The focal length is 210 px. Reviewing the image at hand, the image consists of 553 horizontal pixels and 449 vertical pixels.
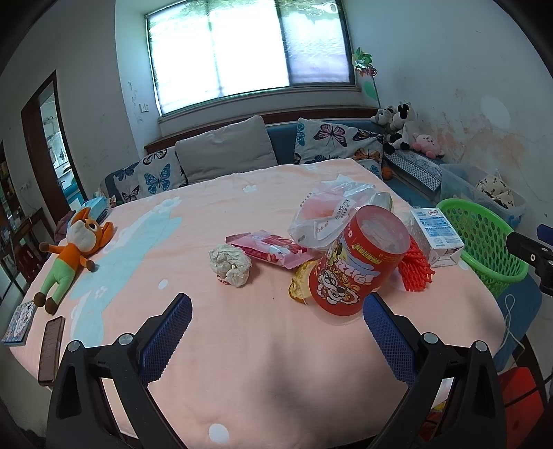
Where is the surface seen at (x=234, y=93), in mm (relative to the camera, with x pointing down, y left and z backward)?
(-1391, 409, -1725)

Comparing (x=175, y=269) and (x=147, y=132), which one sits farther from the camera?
(x=147, y=132)

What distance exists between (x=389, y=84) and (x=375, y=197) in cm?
166.1

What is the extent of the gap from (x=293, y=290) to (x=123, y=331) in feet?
0.86

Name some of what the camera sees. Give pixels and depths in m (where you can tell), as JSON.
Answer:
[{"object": "plush toy", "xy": [74, 249]}, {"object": "phone", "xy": [51, 349]}, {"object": "pink wrapper", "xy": [270, 249], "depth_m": 0.286}, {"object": "pink-covered table", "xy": [242, 345], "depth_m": 0.213}, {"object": "upturned red snack cup", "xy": [356, 263], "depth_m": 0.162}, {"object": "crumpled paper ball", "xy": [230, 264], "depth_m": 0.278}]

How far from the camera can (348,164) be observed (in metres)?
0.61

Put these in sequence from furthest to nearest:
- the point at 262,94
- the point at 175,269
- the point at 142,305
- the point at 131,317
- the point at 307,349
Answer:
the point at 262,94, the point at 175,269, the point at 142,305, the point at 131,317, the point at 307,349

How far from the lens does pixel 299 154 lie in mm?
1254

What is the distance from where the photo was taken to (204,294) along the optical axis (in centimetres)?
28.4

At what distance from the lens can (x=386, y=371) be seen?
0.16 metres

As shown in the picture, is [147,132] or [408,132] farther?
[147,132]

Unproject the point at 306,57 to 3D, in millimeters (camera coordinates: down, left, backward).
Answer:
(-1752, -298, -1543)

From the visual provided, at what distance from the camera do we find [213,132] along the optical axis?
1182 mm

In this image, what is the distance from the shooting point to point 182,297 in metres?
0.10

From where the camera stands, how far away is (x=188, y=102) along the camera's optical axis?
1712 millimetres

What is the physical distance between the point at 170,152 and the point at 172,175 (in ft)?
0.51

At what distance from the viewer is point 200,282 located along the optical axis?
0.31 metres

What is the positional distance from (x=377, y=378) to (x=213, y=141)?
1327 mm
